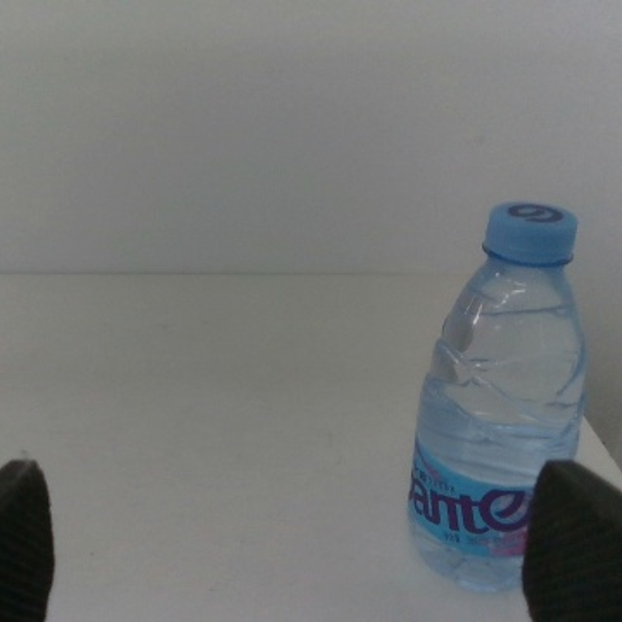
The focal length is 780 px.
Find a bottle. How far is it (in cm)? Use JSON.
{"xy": [500, 412], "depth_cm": 29.9}
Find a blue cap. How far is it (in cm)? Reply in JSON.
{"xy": [531, 230], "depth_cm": 27.4}
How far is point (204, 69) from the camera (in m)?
0.57
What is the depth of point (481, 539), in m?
0.32
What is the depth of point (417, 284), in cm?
62.6
